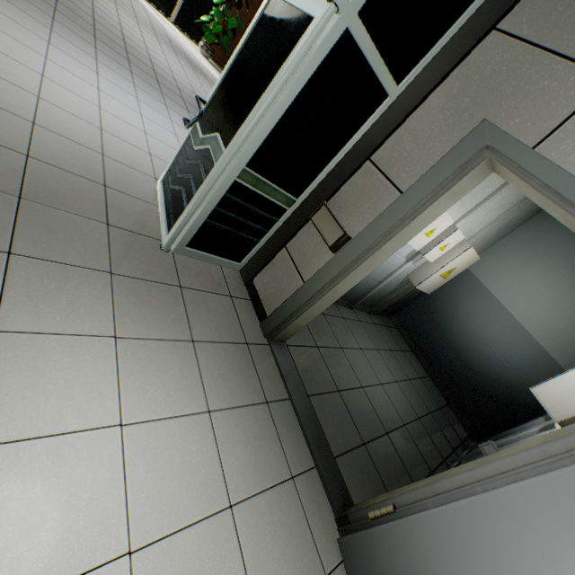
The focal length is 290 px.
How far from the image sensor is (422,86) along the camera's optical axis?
79.2 inches

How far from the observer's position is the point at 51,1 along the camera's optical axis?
14.0ft

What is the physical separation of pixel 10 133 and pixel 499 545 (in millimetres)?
3823

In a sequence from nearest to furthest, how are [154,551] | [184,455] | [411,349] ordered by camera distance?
1. [154,551]
2. [184,455]
3. [411,349]

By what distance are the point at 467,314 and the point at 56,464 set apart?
17.8ft

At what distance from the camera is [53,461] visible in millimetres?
1166

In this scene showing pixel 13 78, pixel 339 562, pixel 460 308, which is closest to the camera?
pixel 339 562

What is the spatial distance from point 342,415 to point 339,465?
0.49 m

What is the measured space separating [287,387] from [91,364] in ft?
4.60

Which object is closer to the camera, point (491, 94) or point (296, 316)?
point (491, 94)

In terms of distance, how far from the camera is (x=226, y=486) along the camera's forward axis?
1.56 m

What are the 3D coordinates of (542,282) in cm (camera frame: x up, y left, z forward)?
(7, -379, 428)

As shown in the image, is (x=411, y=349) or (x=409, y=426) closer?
(x=409, y=426)

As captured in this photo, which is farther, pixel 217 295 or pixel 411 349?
pixel 411 349

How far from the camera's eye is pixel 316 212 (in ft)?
7.88

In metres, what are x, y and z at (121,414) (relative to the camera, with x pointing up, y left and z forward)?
(-0.64, 0.83, 1.44)

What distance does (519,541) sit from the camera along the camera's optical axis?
48.2 inches

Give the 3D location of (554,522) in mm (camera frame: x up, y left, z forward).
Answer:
(-957, -1089, 1171)

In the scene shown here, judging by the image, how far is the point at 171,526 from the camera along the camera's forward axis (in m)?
1.29

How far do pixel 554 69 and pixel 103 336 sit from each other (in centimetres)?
287

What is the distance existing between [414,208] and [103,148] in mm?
2880

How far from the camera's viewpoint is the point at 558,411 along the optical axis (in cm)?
238

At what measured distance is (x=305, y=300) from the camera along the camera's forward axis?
2.36 metres
